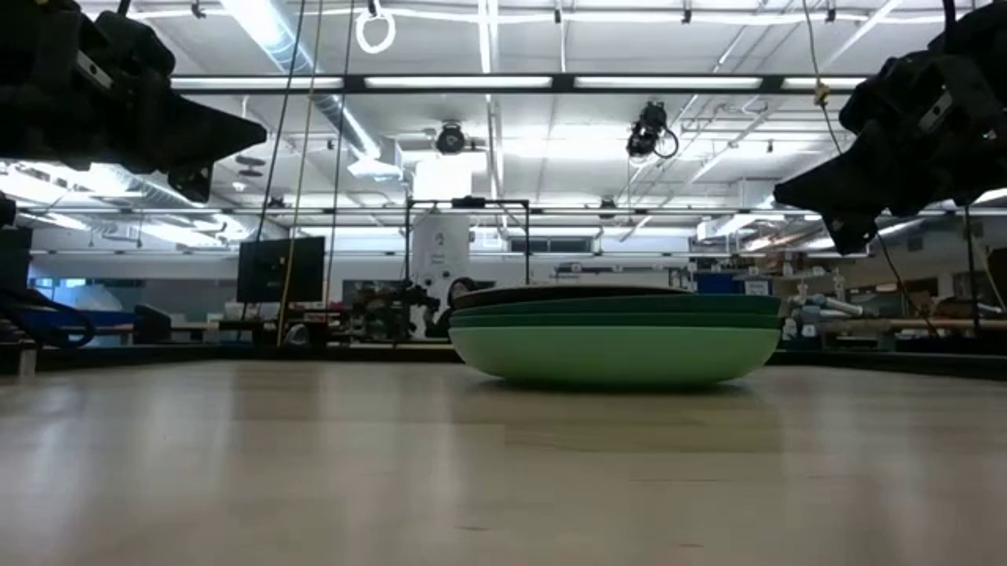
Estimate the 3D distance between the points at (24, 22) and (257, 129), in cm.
17.5
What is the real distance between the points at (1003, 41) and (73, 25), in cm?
62.1
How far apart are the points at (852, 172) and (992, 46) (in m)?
0.134
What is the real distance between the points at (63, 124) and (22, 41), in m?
0.075
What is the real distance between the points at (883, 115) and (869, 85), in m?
0.026
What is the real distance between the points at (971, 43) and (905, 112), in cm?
7.1
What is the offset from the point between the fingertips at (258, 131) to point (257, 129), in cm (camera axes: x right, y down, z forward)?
0.1, 0.0, -0.6
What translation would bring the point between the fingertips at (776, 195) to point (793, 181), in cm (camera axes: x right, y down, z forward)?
0.9, -1.0, -0.8
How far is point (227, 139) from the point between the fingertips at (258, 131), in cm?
2.4
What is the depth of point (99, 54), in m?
0.373
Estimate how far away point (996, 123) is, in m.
0.299
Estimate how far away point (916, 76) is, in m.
0.332
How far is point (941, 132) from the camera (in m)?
0.343
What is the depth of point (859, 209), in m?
0.395
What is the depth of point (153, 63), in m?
0.412
